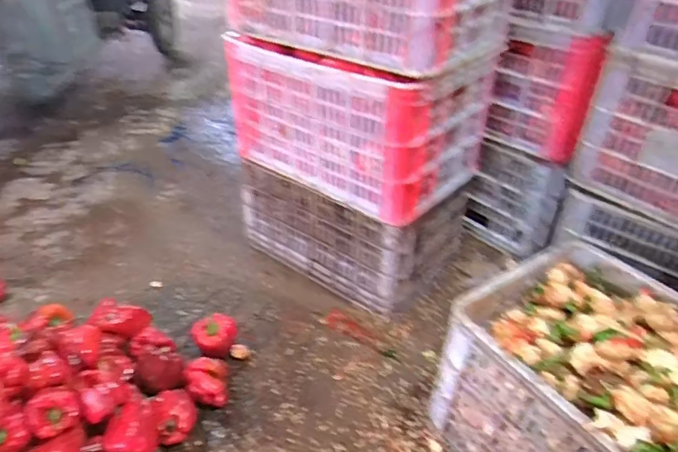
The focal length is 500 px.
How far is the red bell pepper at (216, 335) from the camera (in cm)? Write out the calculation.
Endpoints: (189, 332), (238, 332)
Actual size ≈ 10.3 cm
Apparent size = 238 − 189 = 49 px
Distance = focal length × actual size ÷ apparent size = 500 × 10.3 ÷ 49 = 105.1 cm
